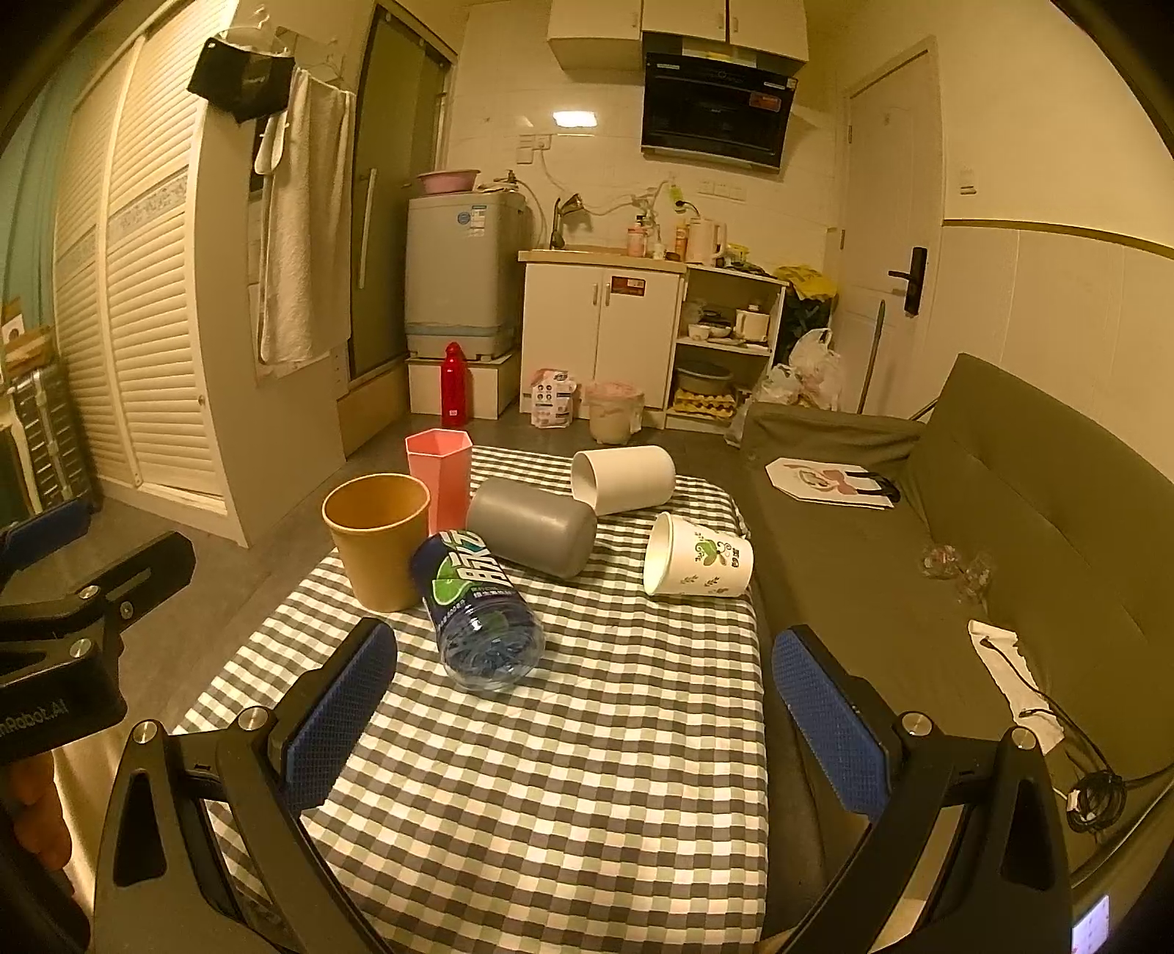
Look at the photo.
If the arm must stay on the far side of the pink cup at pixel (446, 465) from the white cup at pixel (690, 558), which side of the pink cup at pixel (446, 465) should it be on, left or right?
left

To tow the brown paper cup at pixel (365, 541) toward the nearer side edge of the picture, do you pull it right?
no

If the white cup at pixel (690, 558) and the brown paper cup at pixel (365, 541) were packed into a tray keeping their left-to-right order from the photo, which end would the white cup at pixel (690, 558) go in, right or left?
right

